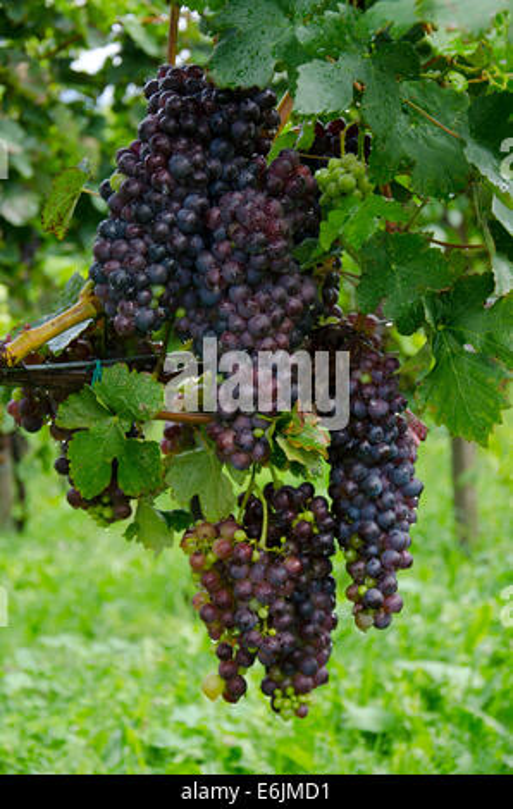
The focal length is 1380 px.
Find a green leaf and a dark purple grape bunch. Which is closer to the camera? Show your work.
Green leaf: at (417, 131), depth ~ 83.2 cm
Dark purple grape bunch: at (372, 475), depth ~ 92.3 cm
Compare the depths: 83.2 < 92.3
Closer: green leaf
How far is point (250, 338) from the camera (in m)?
0.852
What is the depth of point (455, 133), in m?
0.830
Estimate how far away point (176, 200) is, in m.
0.869
